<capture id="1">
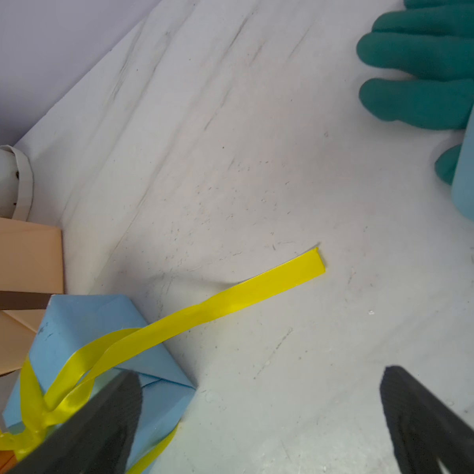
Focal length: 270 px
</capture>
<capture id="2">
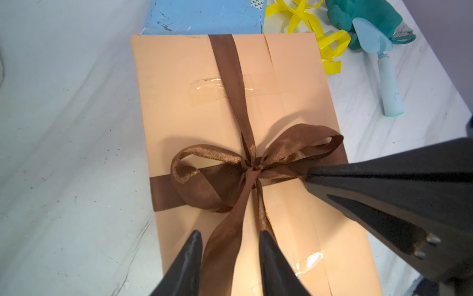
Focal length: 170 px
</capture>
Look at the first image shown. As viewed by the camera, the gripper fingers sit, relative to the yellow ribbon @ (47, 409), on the right.
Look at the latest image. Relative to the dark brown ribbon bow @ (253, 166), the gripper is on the left.
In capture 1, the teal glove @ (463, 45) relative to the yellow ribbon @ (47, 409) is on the right.
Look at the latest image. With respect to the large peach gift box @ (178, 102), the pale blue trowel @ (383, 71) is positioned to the right in the frame.
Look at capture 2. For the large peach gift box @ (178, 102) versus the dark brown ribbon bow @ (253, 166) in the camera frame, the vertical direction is up.
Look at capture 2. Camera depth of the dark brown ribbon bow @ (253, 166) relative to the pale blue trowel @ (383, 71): closer.
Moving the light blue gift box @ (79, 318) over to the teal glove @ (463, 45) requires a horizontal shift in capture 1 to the right.
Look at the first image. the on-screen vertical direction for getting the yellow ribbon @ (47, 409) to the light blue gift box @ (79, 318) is up
